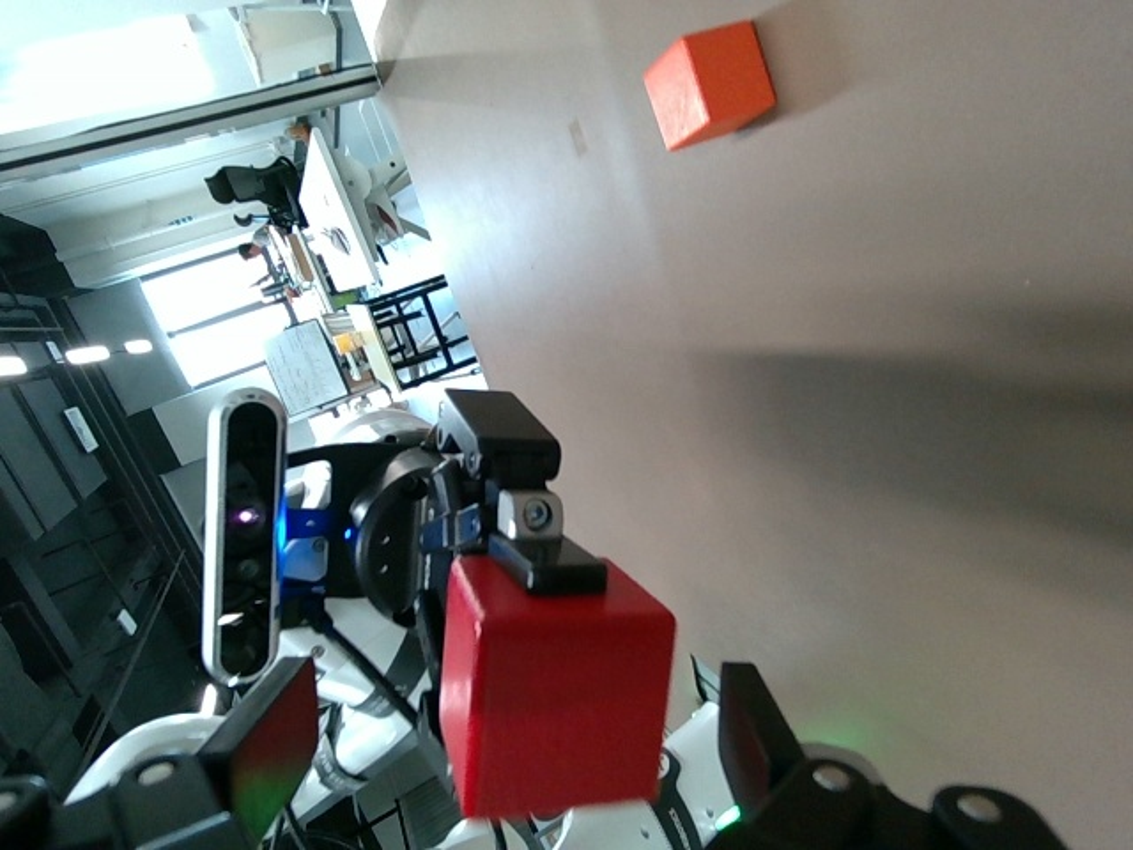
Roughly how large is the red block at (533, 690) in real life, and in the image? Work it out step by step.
Real size ≈ 6.5 cm
Endpoints: (441, 684), (665, 699)
Size in the image = √((665 - 441)² + (699 - 684)²) = 225 px
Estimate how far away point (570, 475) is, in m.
1.050
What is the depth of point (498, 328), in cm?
107.8
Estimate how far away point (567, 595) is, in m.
0.191
